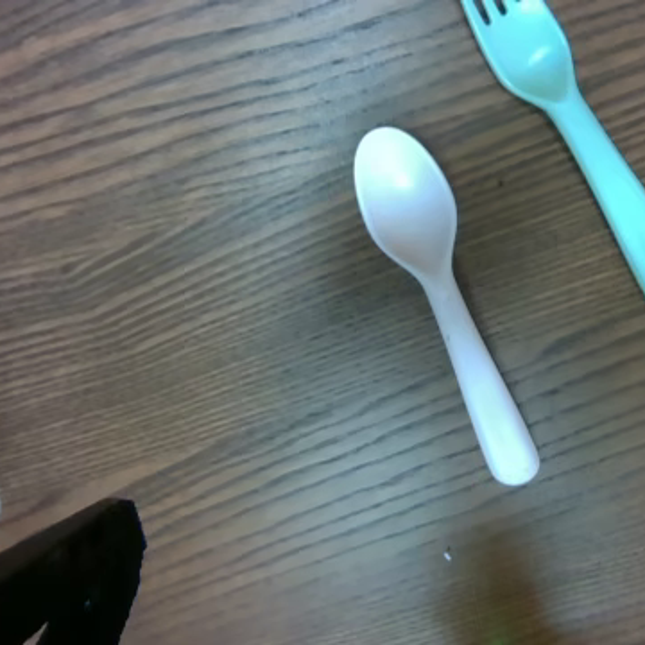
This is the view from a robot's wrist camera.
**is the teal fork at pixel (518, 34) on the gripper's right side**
Yes.

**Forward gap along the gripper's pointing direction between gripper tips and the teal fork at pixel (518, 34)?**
14.0 centimeters.

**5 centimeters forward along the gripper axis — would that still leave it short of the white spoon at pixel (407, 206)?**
Yes.

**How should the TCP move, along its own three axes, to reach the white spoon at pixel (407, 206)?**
Left by 0.1 centimeters, up by 2.3 centimeters, forward by 12.9 centimeters.

